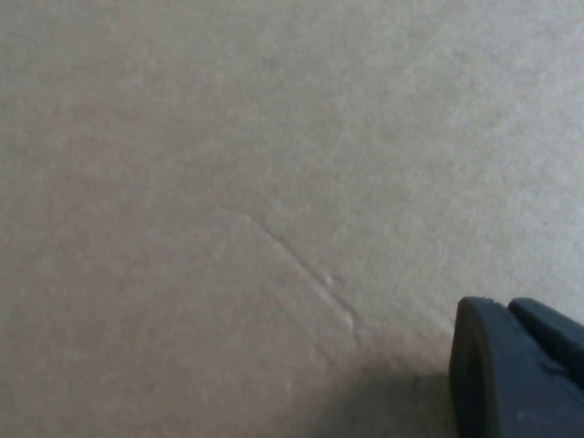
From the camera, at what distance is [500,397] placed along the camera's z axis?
8.0 cm

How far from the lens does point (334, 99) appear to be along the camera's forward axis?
15.4cm

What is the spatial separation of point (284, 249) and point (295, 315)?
16mm

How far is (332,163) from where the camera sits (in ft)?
0.473

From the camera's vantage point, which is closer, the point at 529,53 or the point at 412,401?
the point at 412,401

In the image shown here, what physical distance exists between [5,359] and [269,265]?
60mm

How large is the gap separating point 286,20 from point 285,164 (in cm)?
5.3

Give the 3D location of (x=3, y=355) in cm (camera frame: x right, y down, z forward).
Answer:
(-6.2, 2.8, 11.9)

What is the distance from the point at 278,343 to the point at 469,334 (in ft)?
0.135

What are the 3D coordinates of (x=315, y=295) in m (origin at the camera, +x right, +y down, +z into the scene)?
(0.005, 0.016, 0.128)

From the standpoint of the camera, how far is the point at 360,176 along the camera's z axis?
14.4cm

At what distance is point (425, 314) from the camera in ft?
0.424

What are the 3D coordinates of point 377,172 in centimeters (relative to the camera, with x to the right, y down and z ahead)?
(2.2, -1.4, 14.4)

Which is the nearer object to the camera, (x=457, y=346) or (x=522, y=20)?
(x=457, y=346)

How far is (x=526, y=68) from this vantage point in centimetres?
16.4

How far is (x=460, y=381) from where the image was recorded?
0.111m

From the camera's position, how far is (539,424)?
73 mm

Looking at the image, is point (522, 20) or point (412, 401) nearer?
point (412, 401)

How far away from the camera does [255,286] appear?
0.129 meters
